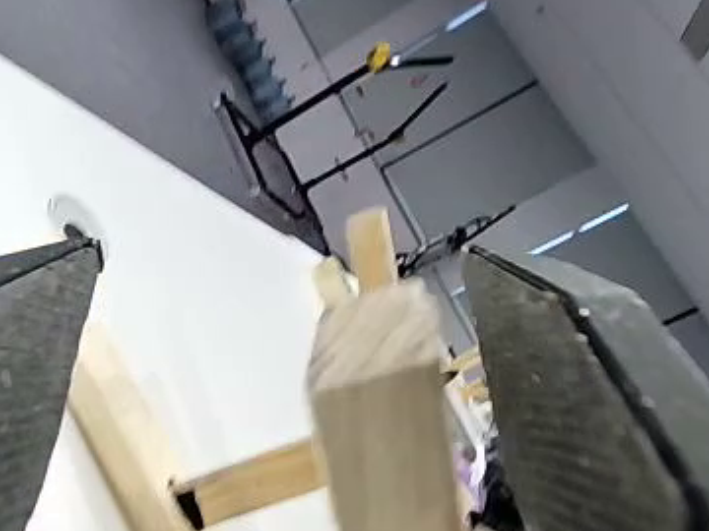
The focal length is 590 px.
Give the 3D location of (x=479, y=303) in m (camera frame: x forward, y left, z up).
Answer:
(0.101, -0.020, -0.006)

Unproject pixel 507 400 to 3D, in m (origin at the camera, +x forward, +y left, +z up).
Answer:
(0.090, -0.022, -0.019)

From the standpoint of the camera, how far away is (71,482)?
28.2 cm

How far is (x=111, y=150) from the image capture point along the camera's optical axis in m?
0.526

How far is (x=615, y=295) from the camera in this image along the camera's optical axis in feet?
0.244

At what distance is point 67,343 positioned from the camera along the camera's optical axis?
8.9cm

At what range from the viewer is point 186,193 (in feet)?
2.166

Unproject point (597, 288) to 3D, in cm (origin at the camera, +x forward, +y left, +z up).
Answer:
(7.5, -2.9, -0.3)

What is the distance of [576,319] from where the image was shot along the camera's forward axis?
0.227ft

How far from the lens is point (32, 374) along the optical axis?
77mm

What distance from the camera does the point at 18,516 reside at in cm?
7.4

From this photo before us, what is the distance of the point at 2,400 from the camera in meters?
0.068
